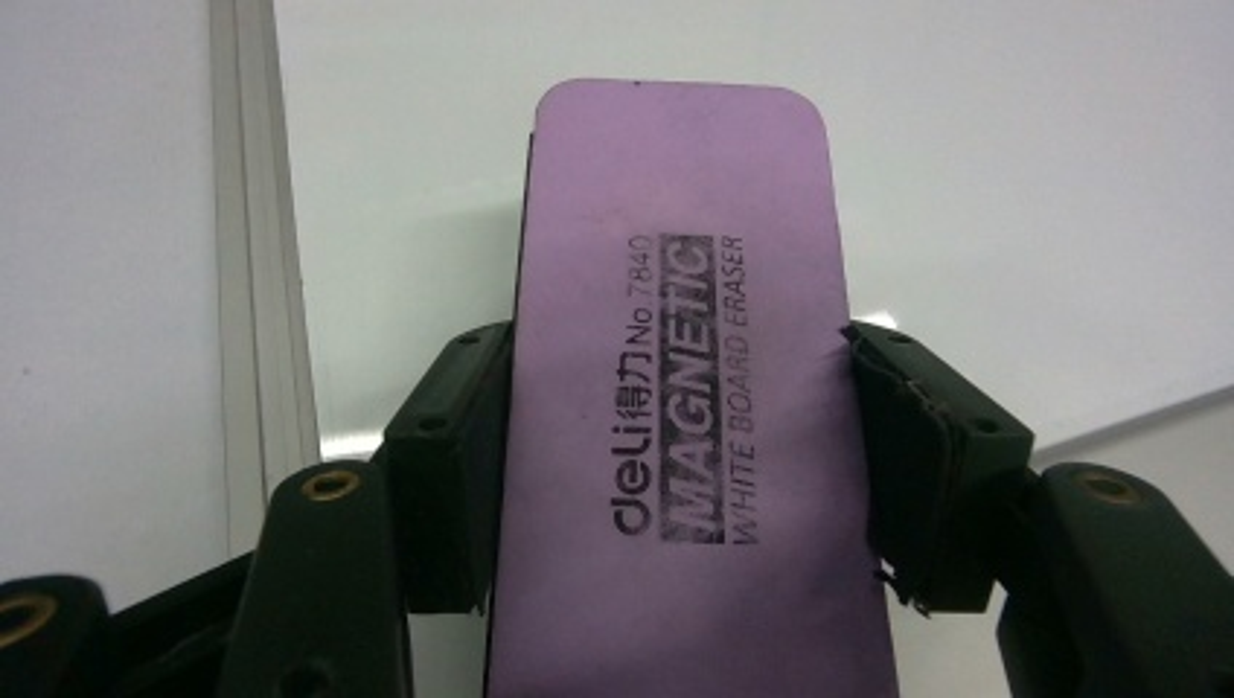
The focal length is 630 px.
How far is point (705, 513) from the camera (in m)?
0.077
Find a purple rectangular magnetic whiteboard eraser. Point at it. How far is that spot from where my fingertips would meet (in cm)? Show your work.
Where the fingertips would meet: at (671, 391), depth ≈ 11.4 cm
Purple rectangular magnetic whiteboard eraser: at (688, 588), depth ≈ 7.3 cm
Forward = object depth - fingertip depth = 7.3 - 11.4 = -4.1 cm
Right of the fingertips ≈ -0.1 cm
Down from the fingertips ≈ 2.0 cm
Straight-line distance = √(forward² + right² + down²) = √((-4.1)² + (-0.1)² + 2.0²) = 4.6 cm
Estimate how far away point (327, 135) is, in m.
0.170
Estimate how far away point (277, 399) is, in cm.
13.6
